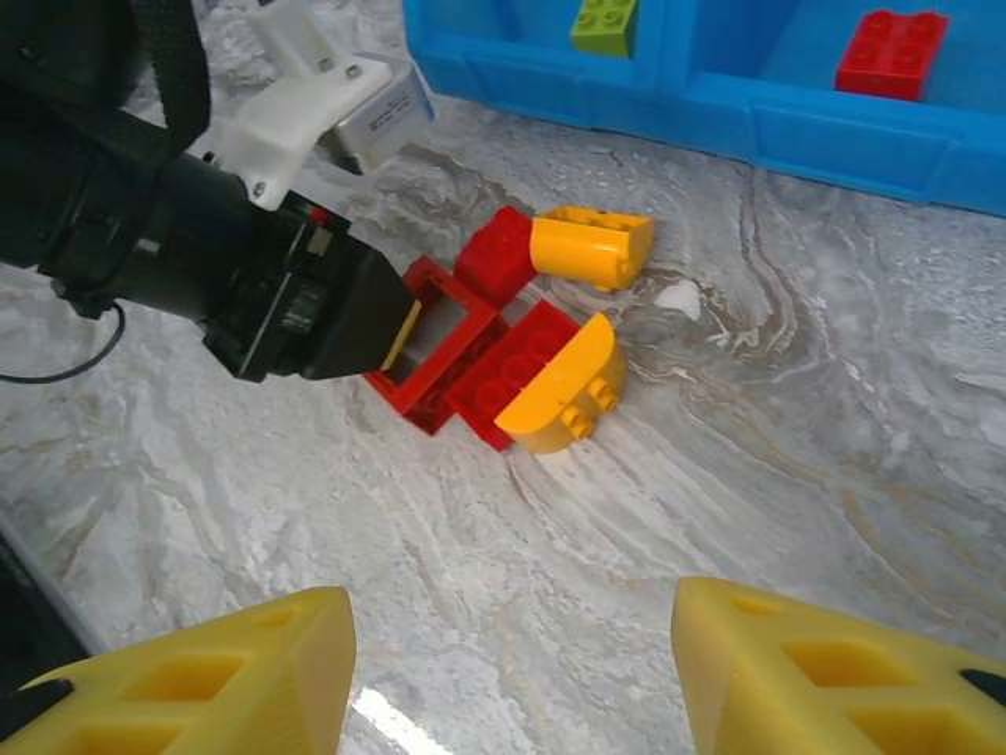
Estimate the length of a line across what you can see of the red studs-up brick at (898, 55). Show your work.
Real span ≈ 3.3 cm
Opposite edges: (853, 38), (929, 68)
Apparent span = √((929 - 853)² + (68 - 38)²) = 82 px
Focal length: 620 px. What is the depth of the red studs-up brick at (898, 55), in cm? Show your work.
Distance from the camera = focal length · real span / apparent span = 620 · 3.3 / 82 = 25.0 cm
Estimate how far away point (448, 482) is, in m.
0.285
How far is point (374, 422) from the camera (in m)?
0.312
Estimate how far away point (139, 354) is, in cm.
40.0
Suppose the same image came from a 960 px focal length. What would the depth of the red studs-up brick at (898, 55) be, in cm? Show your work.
Distance from the camera = focal length · real span / apparent span = 960 · 3.3 / 82 = 38.6 cm
